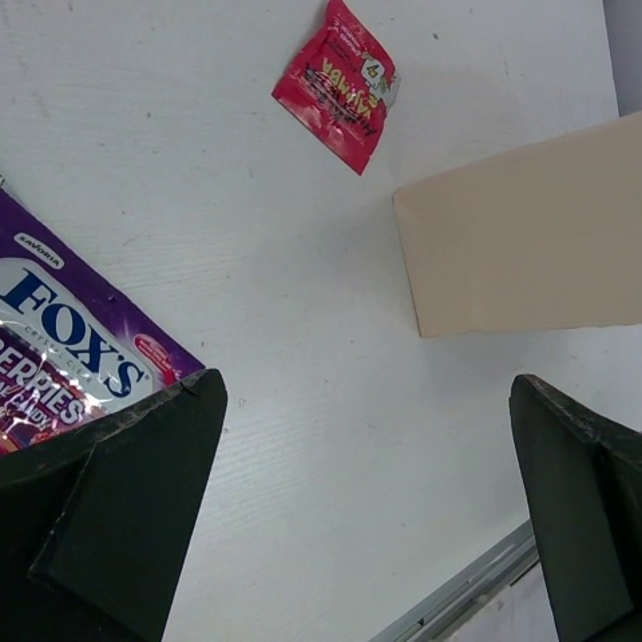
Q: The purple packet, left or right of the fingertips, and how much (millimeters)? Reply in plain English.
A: The lateral move that lines the hand up with the purple packet is 145mm left.
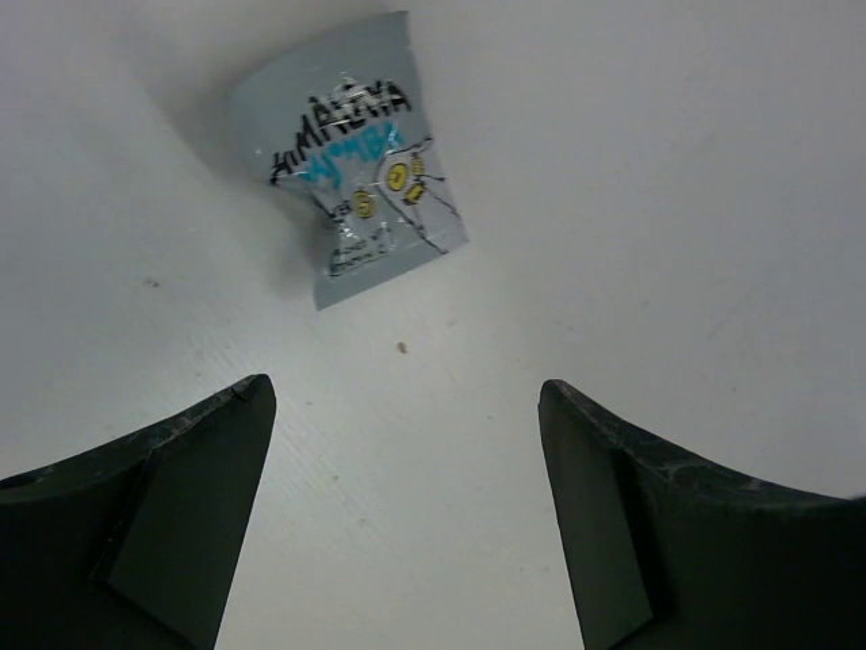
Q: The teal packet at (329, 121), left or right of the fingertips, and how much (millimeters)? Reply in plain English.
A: The lateral move that lines the hand up with the teal packet is 34mm left.
